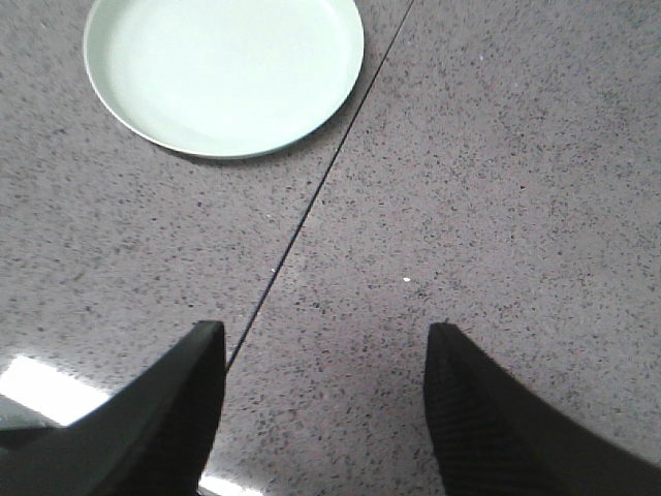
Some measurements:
Prompt: how far left right up down to get on the plate at (224, 72)
In cm, please. A rough figure will do. Digits only. Positive means left and up.
Response: [7, 4]

Prompt: After a 50 centimetres push forward along its pointing axis, is the end effector still shy of the plate at (224, 72)?
Response: no

